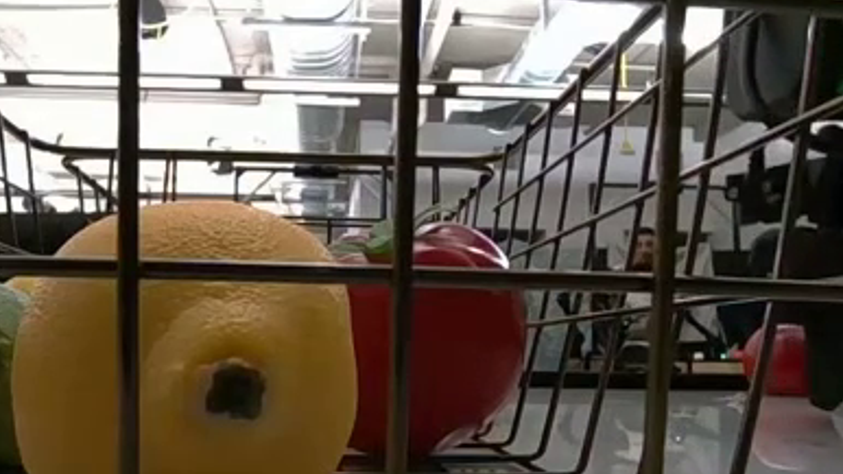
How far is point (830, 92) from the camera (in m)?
0.325
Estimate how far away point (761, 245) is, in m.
0.345
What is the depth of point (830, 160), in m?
0.376
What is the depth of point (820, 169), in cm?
38.3
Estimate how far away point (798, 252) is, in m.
0.331
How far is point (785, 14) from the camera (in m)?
0.320
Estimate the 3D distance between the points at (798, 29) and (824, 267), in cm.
10.6
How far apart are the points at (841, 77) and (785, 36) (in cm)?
3.1
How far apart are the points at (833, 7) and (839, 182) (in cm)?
10.4
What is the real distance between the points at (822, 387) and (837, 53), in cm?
17.5
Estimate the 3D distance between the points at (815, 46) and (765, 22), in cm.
3.4
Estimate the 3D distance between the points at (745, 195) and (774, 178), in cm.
1.7
